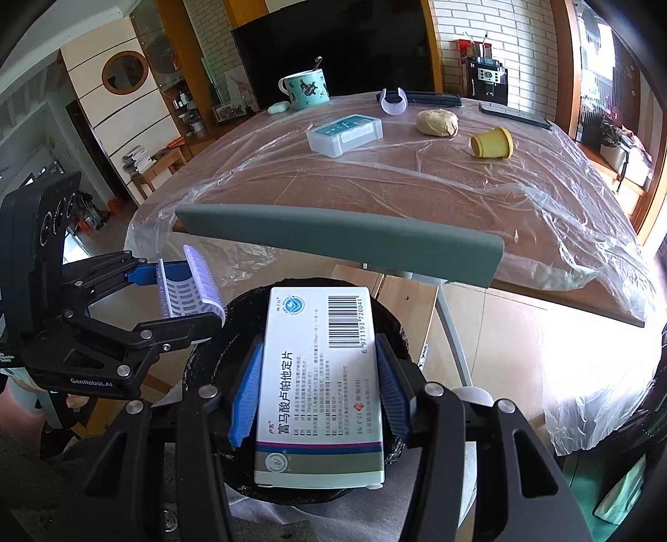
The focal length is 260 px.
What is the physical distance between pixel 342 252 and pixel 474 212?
0.107 meters

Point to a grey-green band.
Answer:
(340, 236)

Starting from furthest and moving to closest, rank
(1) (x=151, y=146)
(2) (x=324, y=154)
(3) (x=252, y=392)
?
(1) (x=151, y=146) → (2) (x=324, y=154) → (3) (x=252, y=392)

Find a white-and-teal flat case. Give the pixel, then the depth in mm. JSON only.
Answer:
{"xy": [344, 134], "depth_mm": 248}

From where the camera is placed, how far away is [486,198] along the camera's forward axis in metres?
0.169

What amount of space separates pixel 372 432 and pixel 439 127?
31.3cm

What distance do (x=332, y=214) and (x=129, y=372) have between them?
0.492ft

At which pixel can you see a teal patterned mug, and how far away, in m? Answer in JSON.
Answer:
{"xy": [304, 90], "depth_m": 0.414}

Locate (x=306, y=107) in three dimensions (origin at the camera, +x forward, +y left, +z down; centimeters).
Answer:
(44.7, 2.9, -36.0)

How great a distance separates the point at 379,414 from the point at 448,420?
3.5 centimetres

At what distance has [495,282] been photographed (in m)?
0.138

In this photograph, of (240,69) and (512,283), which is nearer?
(512,283)

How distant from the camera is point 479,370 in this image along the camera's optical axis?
77.1 cm

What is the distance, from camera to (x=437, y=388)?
76 millimetres

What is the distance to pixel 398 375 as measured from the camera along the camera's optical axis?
85mm

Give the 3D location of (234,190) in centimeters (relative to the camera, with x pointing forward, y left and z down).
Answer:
(26.7, 9.8, -10.2)

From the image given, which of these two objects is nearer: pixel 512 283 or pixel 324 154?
pixel 512 283

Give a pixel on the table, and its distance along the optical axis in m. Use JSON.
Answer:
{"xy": [375, 184], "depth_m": 0.211}

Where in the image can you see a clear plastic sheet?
(562,217)

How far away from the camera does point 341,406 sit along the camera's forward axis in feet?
0.306

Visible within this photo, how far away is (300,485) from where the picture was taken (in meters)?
0.074

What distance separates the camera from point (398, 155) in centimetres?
23.7
